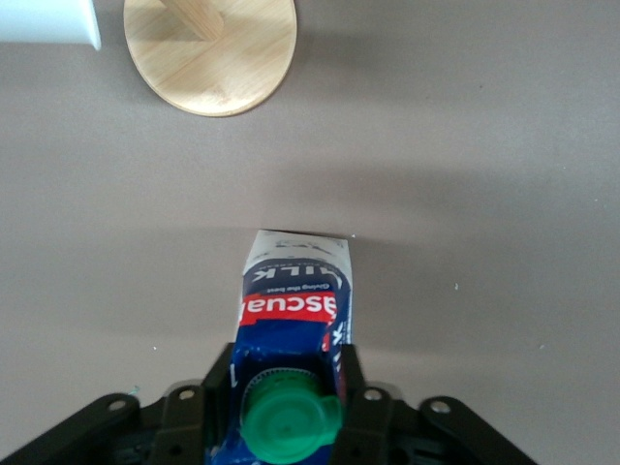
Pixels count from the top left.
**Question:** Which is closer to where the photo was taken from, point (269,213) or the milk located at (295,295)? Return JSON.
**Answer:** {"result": "milk located at (295,295)"}

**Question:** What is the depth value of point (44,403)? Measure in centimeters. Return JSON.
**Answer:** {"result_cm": 35.8}

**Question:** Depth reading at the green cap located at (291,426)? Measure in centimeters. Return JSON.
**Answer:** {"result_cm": 12.7}

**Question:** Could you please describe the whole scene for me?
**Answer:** A black gripper at the bottom of the view has its jaws on either side of a blue and white milk carton with a green cap. Beyond it, on a plain grey surface, there is a round wooden base with a post, and part of a pale white object shows in the top left corner.

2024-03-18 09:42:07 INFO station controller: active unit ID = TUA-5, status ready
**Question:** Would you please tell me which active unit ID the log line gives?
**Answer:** TUA-5

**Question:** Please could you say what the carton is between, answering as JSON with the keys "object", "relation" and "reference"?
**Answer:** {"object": "carton", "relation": "between", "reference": "black gripper jaws"}

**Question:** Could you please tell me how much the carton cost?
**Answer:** The photo can't tell me that.

